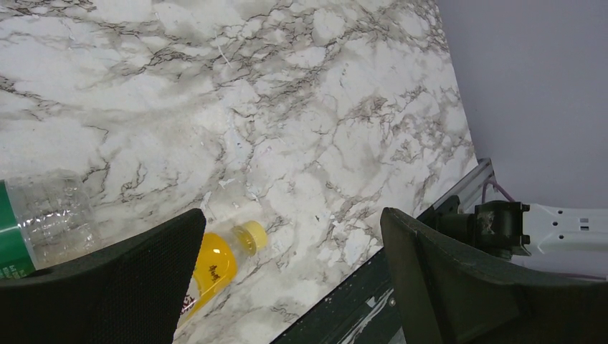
the yellow-orange bottle at (226, 250) sideways distance from gripper: 5.8 cm to the left.
fingertips to the yellow-orange bottle at (226, 250) along approach axis: 3.6 cm.
